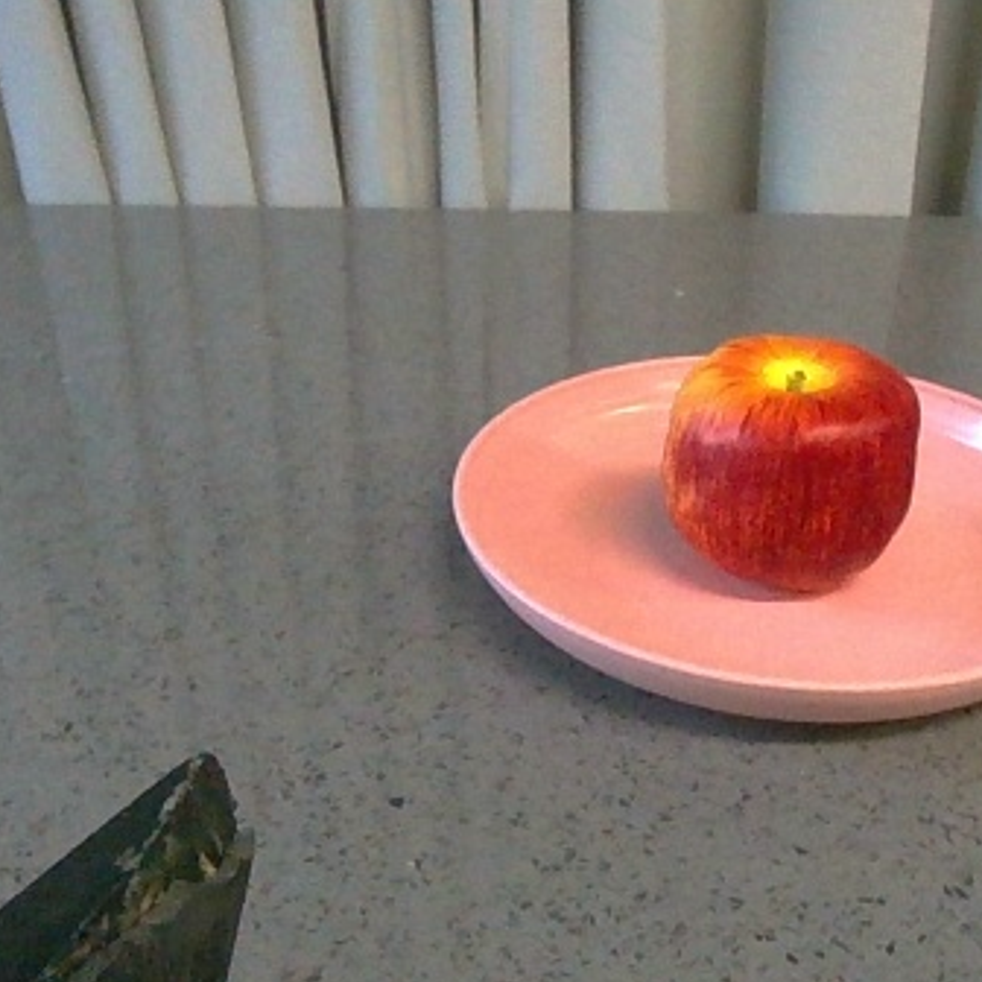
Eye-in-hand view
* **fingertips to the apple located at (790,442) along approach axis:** 19.1 cm
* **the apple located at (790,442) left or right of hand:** right
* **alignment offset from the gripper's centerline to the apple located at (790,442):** right 4.0 cm, down 6.1 cm
